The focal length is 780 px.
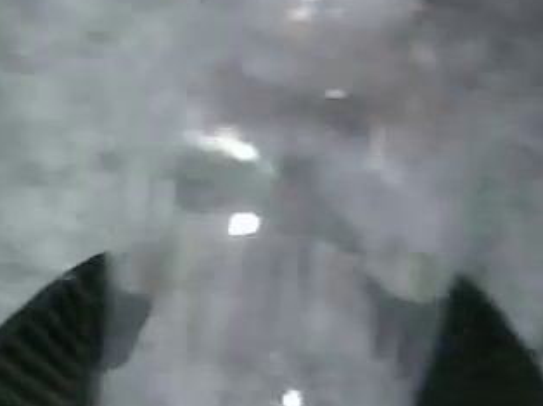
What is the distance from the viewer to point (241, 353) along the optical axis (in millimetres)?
117

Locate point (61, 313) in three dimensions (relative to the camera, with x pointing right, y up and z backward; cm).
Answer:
(-2.8, -1.5, -10.7)

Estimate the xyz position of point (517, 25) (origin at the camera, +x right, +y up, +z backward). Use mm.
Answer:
(34, 25, -107)

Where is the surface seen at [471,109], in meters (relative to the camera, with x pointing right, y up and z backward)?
(0.028, 0.013, -0.111)

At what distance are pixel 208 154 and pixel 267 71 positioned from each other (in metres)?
0.014

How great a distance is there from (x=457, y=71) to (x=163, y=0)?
4.2cm

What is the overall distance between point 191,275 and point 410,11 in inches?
1.90

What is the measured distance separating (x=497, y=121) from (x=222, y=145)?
0.131 feet

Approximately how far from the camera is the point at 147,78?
0.106 metres

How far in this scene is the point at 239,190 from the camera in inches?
4.26

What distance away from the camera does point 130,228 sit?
0.112 meters

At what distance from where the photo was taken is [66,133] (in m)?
0.115

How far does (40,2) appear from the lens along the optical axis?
0.107 m

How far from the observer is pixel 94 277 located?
0.369 ft

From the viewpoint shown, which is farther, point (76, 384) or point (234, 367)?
point (234, 367)

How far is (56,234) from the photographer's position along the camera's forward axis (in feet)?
0.397

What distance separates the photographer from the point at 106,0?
0.107 metres

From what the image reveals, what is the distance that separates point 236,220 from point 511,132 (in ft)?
0.137

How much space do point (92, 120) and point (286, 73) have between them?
30 millimetres
